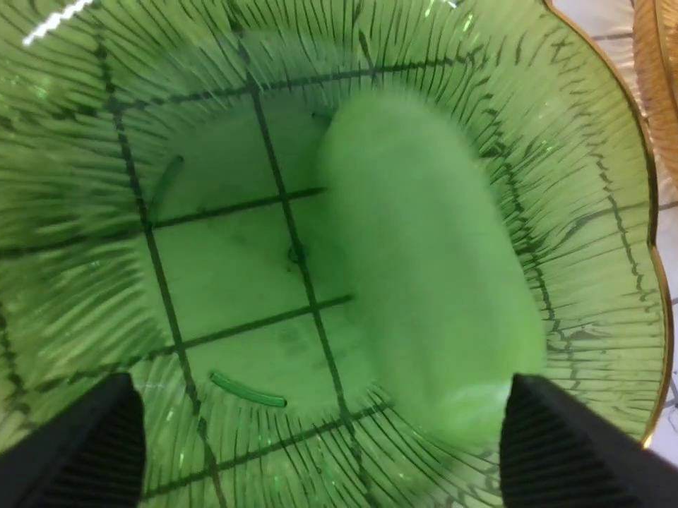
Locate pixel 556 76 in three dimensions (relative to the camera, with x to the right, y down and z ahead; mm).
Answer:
(81, -66, 242)

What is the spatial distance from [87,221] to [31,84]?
43mm

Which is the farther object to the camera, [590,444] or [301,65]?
[301,65]

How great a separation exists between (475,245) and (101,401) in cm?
12.7

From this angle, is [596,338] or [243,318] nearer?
[243,318]

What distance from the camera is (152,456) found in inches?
7.57

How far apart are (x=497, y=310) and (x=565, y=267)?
0.07m

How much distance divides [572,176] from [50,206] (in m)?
0.19

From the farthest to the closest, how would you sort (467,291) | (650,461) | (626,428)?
(626,428) → (467,291) → (650,461)

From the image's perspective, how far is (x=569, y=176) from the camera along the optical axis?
25.1 centimetres

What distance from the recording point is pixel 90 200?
19.9cm

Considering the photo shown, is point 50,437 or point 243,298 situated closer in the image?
point 50,437

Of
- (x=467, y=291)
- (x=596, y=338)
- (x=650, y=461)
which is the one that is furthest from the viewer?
(x=596, y=338)

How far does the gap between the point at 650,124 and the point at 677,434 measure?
0.429ft

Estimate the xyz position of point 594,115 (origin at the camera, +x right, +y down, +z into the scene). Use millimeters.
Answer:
(94, -51, 242)

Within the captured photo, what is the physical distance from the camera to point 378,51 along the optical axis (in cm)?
24.2

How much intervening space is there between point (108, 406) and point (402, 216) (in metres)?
0.11

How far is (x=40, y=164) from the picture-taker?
0.624 feet

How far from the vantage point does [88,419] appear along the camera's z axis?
93 mm

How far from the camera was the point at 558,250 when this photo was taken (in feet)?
0.83

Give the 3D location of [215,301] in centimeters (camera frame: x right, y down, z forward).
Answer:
(-4.1, 1.6, 20.9)

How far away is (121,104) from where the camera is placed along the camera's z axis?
20.5 centimetres

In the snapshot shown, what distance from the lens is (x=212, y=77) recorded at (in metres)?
0.22
